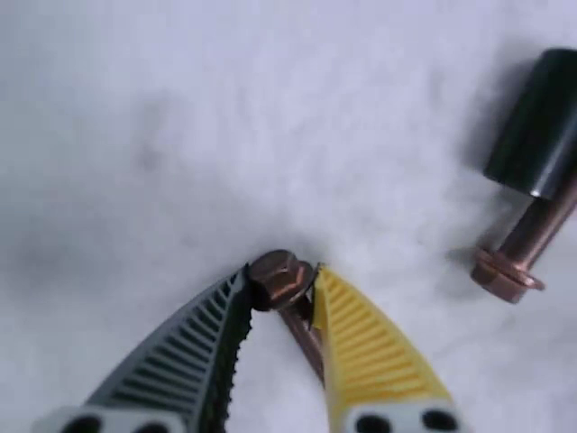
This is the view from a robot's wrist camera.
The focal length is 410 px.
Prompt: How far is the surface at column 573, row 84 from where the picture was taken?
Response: 94 millimeters

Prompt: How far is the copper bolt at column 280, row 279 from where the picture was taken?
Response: 113 millimeters

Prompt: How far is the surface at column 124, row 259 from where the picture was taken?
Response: 125 millimeters

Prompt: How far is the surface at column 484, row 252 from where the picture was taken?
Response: 115 millimeters

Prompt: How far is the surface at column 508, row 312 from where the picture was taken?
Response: 130 millimeters

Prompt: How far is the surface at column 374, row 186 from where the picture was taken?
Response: 117 millimeters

